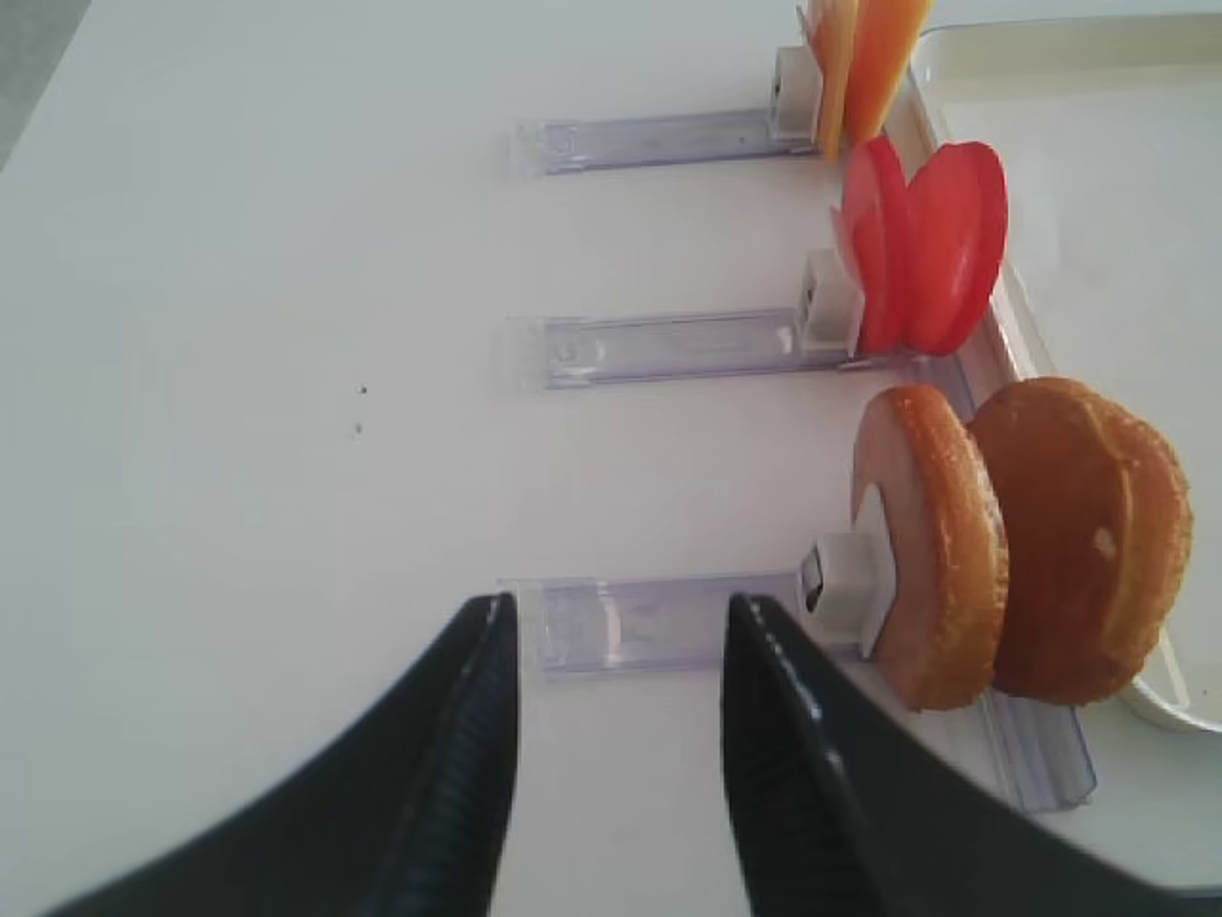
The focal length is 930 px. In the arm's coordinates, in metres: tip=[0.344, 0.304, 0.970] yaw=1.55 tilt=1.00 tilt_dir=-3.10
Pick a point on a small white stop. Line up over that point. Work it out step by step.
Small white stop: at (848, 585)
Going straight down, the gripper lands at: (679, 898)
Error right in the image: about 0.058 m
Error up in the image: about 0.078 m
Image right, in the arm's axes = (cos(yaw), sin(yaw)) = (cos(1.55), sin(1.55)) = (0.021, 1.000)
Image up, in the arm's axes = (-sin(yaw), cos(yaw)) = (-1.000, 0.021)
Move = error right * image right + error up * image up = 0.058 * (0.021, 1.000) + 0.078 * (-1.000, 0.021) = (-0.077, 0.060) m
Target = tip + move = (0.344, 0.304) + (-0.077, 0.060) = (0.267, 0.364) m
Distance to move = sqrt((-0.077)^2 + 0.060^2) = 0.098 m
Already lined up (within 0.02 m)? 0.098 >= 0.02, so no
